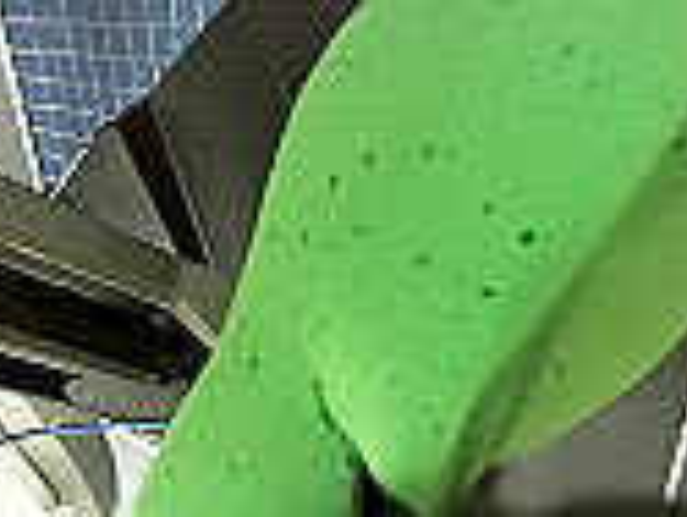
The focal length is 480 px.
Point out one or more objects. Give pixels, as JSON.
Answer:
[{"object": "sponge", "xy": [475, 233]}]

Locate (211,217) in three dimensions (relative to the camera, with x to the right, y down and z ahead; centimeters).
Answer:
(-12.9, -4.0, 46.3)

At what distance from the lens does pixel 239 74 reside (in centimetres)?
39.5

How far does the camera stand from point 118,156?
1.511 ft

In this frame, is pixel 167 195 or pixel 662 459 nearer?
pixel 662 459

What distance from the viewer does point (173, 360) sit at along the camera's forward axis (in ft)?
0.876

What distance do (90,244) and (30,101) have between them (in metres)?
0.928

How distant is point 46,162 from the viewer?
0.997m

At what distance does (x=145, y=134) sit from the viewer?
0.464 m

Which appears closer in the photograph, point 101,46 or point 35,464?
point 35,464

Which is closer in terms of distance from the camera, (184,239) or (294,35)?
(294,35)

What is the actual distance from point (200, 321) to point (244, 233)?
0.192 metres

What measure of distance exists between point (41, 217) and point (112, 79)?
689 millimetres

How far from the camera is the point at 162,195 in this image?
0.459 m

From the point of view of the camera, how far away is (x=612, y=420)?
281 millimetres

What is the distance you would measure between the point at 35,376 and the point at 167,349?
0.270ft

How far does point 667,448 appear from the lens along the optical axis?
274 millimetres

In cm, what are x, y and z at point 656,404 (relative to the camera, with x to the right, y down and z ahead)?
(16.9, 7.9, 26.6)
